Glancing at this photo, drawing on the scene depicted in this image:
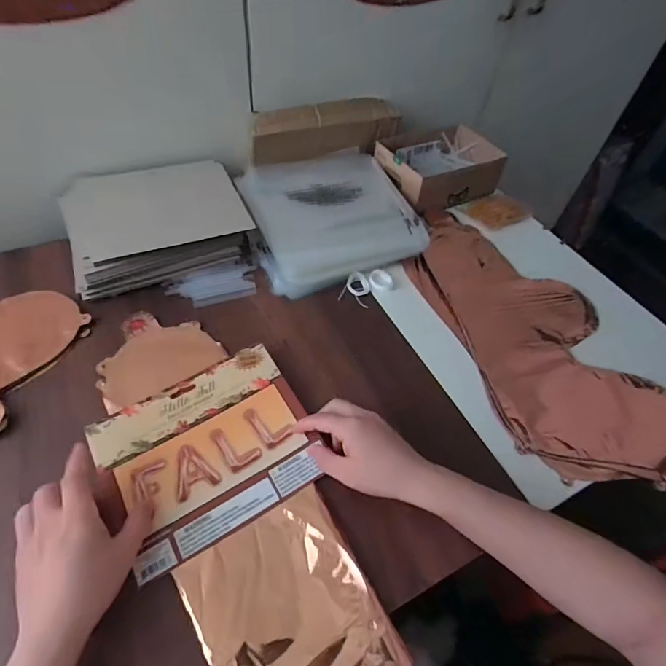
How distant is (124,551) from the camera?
12.70 inches

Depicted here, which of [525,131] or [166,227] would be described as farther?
[525,131]

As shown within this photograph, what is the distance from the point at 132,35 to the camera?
0.75 m

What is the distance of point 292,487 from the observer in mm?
386

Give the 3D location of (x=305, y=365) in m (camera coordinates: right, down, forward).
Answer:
(-0.031, 0.037, 0.476)

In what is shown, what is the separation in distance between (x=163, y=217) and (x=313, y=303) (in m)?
0.23

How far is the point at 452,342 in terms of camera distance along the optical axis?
516 mm

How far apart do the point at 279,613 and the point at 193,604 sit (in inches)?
2.71

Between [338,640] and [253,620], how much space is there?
0.223ft

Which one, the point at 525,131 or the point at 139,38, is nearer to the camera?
the point at 139,38

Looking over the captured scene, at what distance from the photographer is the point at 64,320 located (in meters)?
0.48

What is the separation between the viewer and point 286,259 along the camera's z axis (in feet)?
1.80

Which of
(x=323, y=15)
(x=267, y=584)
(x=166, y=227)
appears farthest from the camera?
(x=323, y=15)

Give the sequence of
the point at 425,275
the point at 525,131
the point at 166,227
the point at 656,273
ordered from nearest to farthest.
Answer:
the point at 166,227 < the point at 425,275 < the point at 656,273 < the point at 525,131

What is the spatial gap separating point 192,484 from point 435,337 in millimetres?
324

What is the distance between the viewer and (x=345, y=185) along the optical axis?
24.62 inches

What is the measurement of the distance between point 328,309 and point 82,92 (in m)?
0.67

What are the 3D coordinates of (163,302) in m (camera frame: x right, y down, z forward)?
(-0.209, -0.037, 0.512)

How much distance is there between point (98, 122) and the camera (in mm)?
813

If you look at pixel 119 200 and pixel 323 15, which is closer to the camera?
pixel 119 200

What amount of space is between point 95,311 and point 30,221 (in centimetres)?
44.1

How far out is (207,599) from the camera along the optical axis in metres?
0.33

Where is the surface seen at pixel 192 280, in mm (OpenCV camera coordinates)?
(-182, -68, 537)
